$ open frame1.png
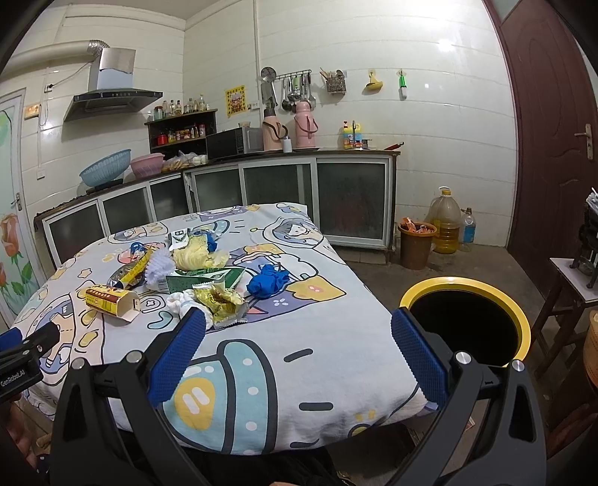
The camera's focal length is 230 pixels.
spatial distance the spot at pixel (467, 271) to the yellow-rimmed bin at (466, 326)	1.17 metres
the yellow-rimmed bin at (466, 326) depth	0.39 metres
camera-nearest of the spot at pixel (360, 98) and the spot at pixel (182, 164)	The spot at pixel (360, 98)
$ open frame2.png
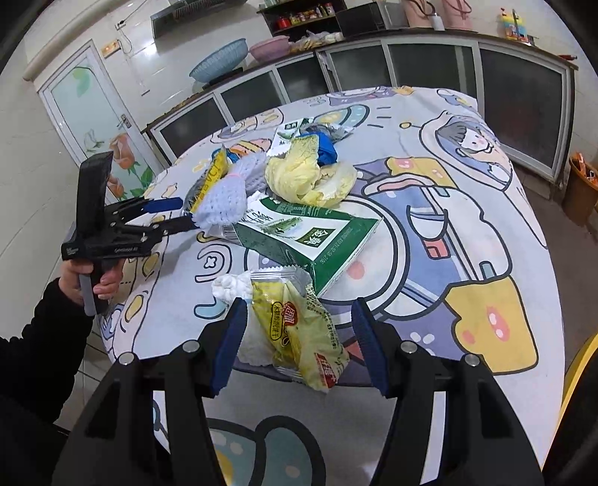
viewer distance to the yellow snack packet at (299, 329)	0.12 metres
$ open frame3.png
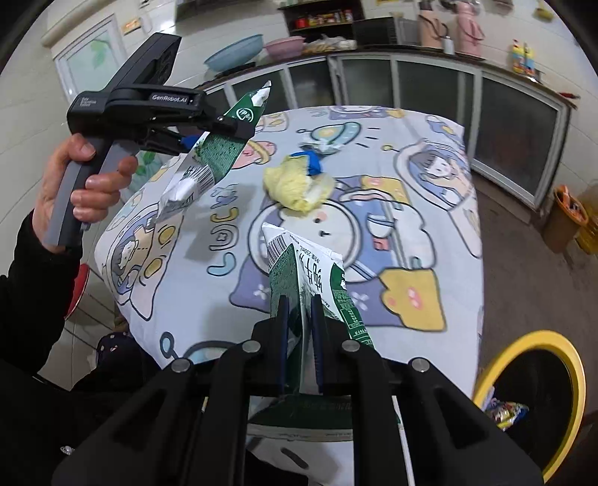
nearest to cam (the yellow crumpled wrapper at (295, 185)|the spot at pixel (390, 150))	The yellow crumpled wrapper at (295, 185)
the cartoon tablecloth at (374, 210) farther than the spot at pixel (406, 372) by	0.25 metres
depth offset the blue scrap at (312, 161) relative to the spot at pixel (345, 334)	0.26 metres
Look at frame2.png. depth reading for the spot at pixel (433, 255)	0.17 metres
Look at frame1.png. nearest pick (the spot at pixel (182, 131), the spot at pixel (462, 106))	The spot at pixel (462, 106)
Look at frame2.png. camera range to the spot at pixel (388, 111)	0.39 metres
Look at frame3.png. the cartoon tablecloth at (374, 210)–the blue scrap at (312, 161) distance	0.13 metres
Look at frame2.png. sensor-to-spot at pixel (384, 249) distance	0.19 metres
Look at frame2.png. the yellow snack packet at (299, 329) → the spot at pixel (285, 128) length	0.40 metres
